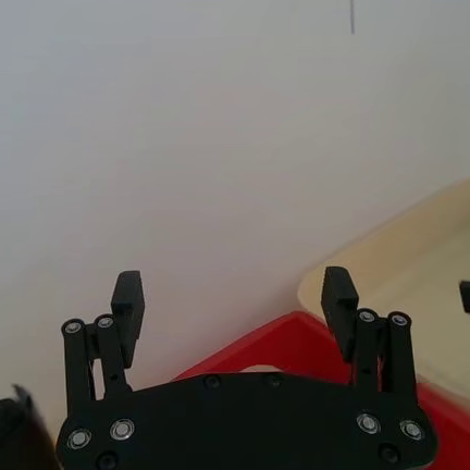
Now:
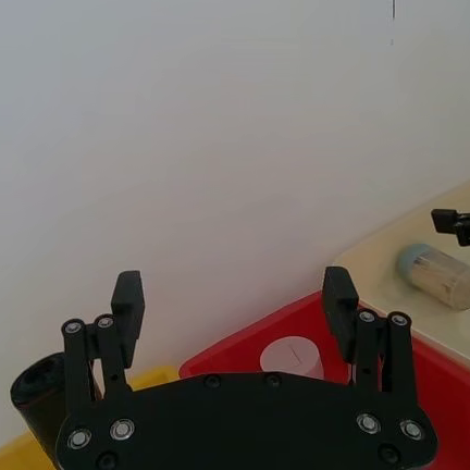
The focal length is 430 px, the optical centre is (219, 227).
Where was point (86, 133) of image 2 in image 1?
[31, 160]
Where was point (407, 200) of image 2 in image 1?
[370, 218]
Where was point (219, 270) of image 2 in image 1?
[180, 297]
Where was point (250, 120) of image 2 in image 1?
[207, 142]
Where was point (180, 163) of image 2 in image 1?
[134, 189]
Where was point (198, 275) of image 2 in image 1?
[158, 304]
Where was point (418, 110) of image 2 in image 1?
[377, 128]
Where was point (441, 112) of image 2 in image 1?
[399, 130]
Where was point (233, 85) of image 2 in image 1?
[188, 107]
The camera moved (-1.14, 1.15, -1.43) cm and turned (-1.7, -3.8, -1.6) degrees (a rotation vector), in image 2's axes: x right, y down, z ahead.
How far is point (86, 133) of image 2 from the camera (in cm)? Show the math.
Match in image 1: (31, 160)
Lens distortion: small
Without the rotation = (31, 160) rotated by (1.7, 3.8, 1.6) degrees = (65, 144)
Shift in x = 65 - 86 = -21 px
Pixels from centre = 65 - 219 = -154 px
Depth = (focal length * move right - pixels from centre * move ahead) / shift = (430 * (-1.14) - (-154) * (-1.43)) / (-21) = (-490.2 - 220.22) / (-21) = -710.42 / (-21) = 33.8 cm
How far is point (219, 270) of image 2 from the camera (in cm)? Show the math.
Match in image 1: (180, 297)
Lens distortion: small
Without the rotation = (180, 297) rotated by (1.7, 3.8, 1.6) degrees = (207, 283)
Shift in y = 283 - 270 = 13 px
Pixels from centre = 283 - 227 = 56 px
Depth = (focal length * move down - pixels from centre * move ahead) / shift = (430 * 1.15 - 56 * (-1.43)) / 13 = (494.5 - (-80.08)) / 13 = 574.58 / 13 = 44.2 cm
